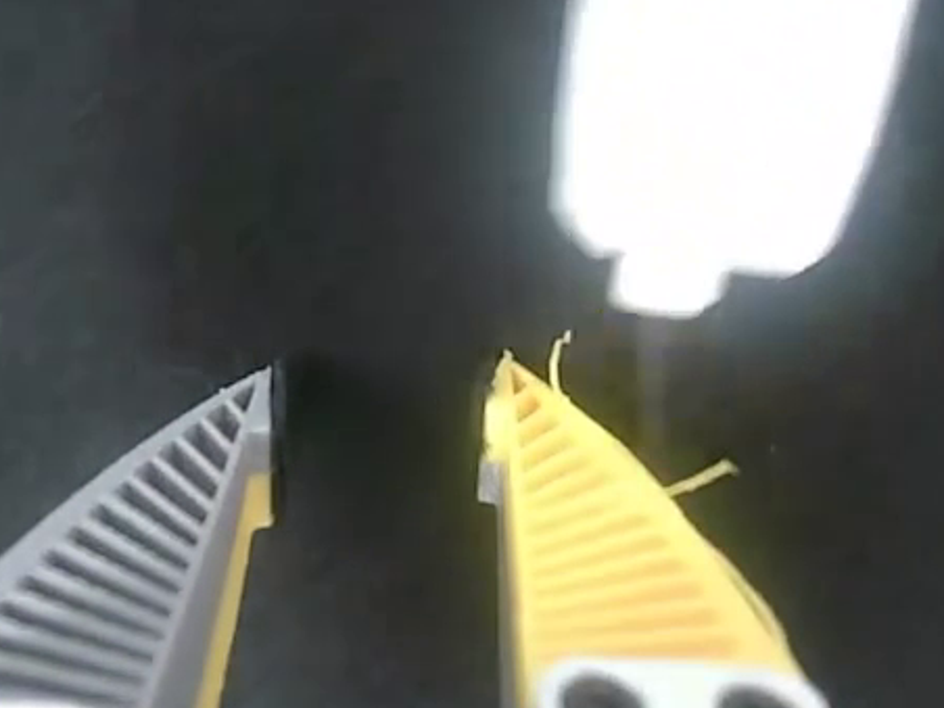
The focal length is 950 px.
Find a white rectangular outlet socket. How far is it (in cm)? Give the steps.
Pixel: (748, 30)
Opposite edges: (567, 21), (897, 72)
Span in pixels = √((897 - 567)² + (72 - 21)²) = 334 px
True span ≈ 4.3 cm
Depth = focal length × true span / span in pixels = 950 × 4.3 / 334 = 12.2 cm
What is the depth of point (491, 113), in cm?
12.1
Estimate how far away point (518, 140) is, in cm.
12.2
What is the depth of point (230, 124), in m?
0.120
